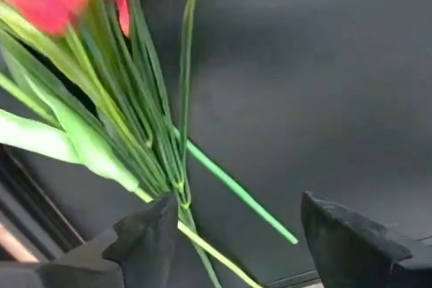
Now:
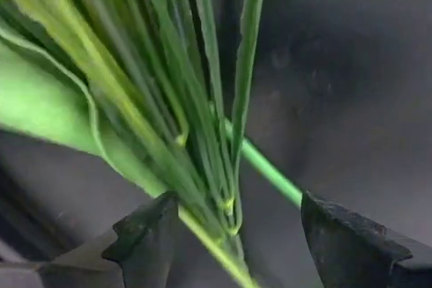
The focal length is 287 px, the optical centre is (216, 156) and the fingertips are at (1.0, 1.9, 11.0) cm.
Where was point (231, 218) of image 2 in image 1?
[183, 196]
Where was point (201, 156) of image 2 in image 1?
[161, 152]
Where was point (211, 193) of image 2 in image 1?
[168, 177]
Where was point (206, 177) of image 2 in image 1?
[165, 167]
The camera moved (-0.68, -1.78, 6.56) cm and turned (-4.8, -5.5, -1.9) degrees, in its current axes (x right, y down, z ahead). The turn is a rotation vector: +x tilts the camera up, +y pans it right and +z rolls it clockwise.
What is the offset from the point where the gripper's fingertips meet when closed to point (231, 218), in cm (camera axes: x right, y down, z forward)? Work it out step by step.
In image 1: (183, 196)
Lens distortion: small
Without the rotation = (183, 196) rotated by (4.8, 5.5, 1.9) degrees = (210, 171)
Parallax in y = 171 − 218 = -47 px
Pixels from centre = 171 − 156 = 15 px
Depth = (focal length × move down − pixels from centre × move ahead) ÷ parallax = (287 × (-1.78) − 15 × 6.56) ÷ (-47) = (-510.86 − 98.4) ÷ (-47) = -609.26 ÷ (-47) = 13.0 cm
Right of the camera = (x − centre x) × depth ÷ focal length = (231 − 216) × 13.0 ÷ 287 = 0.7 cm
Down from the camera = (y − centre y) × depth ÷ focal length = (218 − 156) × 13.0 ÷ 287 = 2.8 cm
From the fingertips = (right, down, depth) − fingertips = (0.7, 2.8, 13.0) − (1.0, 1.9, 11.0) = (-0.3, 0.9, 2.0) cm
Is that point where the fingertips would close? no
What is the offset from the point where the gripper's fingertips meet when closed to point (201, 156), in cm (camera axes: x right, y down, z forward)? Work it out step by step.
In image 1: (161, 152)
Lens distortion: small
Without the rotation = (161, 152) rotated by (4.8, 5.5, 1.9) degrees = (190, 127)
Parallax in y = 127 − 156 = -29 px
Pixels from centre = 127 − 156 = -29 px
Depth = (focal length × move down − pixels from centre × move ahead) ÷ parallax = (287 × (-1.78) − (-29) × 6.56) ÷ (-29) = (-510.86 − (-190.24)) ÷ (-29) = -320.62 ÷ (-29) = 11.1 cm
Right of the camera = (x − centre x) × depth ÷ focal length = (201 − 216) × 11.1 ÷ 287 = -0.6 cm
Down from the camera = (y − centre y) × depth ÷ focal length = (156 − 156) × 11.1 ÷ 287 = 0.0 cm
From the fingertips = (right, down, depth) − fingertips = (-0.6, 0.0, 11.1) − (1.0, 1.9, 11.0) = (-1.6, -1.9, 0.1) cm
Is that point where the fingertips would close? maybe
